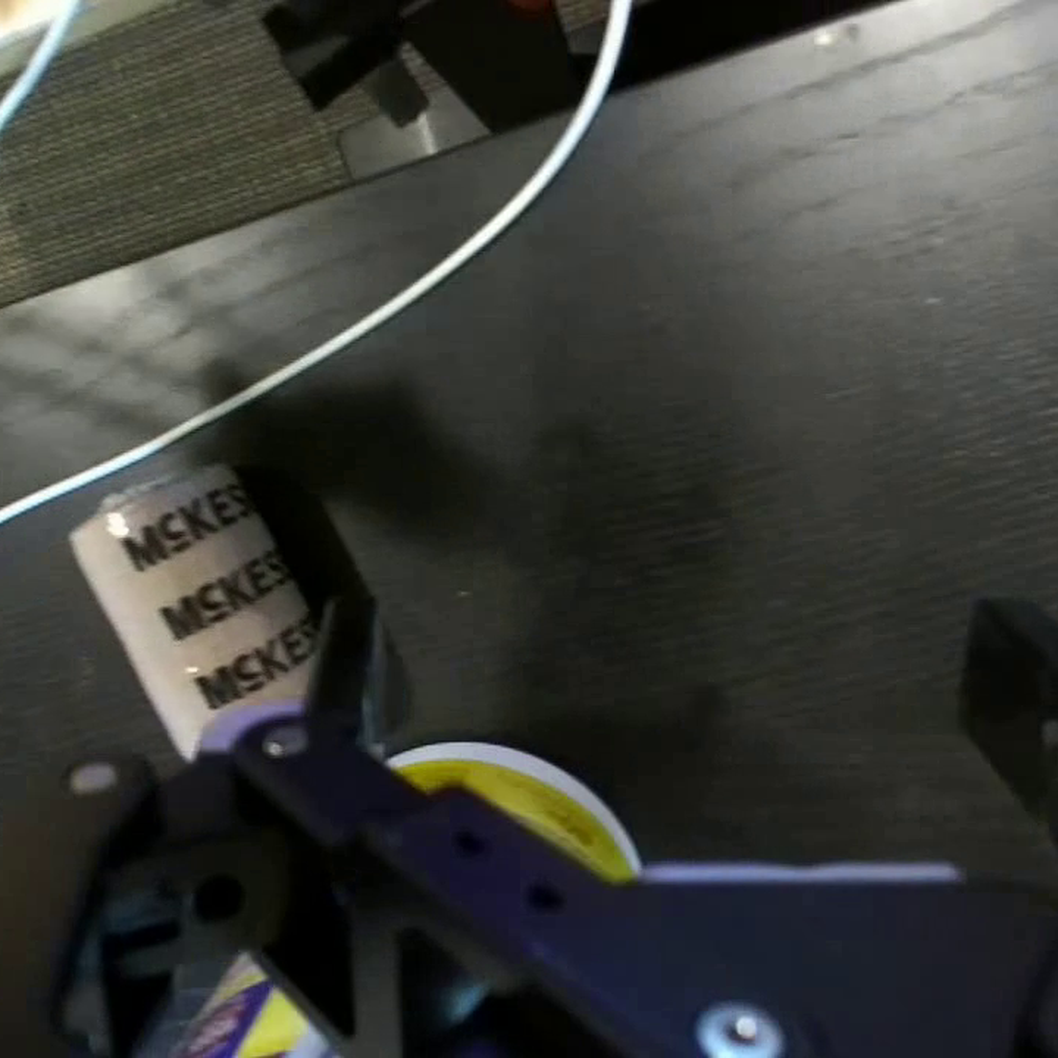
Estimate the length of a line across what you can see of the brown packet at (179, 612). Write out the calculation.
Physical size ≈ 5.1 cm
Endpoints: (121, 643), (284, 558)
Size in the image = √((284 − 121)² + (643 − 558)²) = 184 px
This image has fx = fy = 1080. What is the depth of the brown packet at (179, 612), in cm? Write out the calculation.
Depth = focal length × physical size / size in the image = 1080 × 5.1 / 184 = 29.9 cm
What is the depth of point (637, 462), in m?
0.316
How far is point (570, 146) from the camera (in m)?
0.303
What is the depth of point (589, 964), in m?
0.076
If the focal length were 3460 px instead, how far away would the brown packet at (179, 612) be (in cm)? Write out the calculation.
Depth = focal length × physical size / size in the image = 3460 × 5.1 / 184 = 95.9 cm
